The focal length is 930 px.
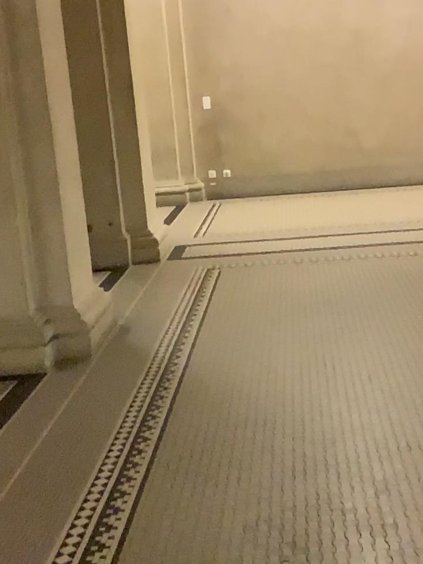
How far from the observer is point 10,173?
486cm

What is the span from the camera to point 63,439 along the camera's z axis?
3801 millimetres

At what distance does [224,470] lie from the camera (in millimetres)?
3366

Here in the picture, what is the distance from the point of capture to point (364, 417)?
3.75 m

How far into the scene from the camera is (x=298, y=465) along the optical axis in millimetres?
3353

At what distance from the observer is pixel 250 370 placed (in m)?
4.44

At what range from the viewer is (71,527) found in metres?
3.03

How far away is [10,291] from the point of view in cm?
493

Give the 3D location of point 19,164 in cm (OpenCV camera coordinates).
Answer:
(-99, -61, 487)

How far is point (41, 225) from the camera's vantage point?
4.94 meters
